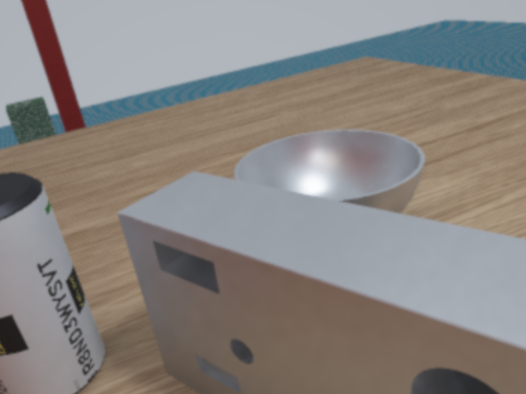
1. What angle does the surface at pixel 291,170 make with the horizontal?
63°.
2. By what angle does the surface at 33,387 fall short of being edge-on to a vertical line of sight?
0°.
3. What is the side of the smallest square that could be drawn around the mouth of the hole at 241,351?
1.4 cm.
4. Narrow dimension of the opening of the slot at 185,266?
1.6 cm.
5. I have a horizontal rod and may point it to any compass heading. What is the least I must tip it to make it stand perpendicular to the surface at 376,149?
14°.
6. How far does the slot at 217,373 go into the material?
0.4 cm.
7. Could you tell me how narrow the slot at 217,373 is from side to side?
1.1 cm.
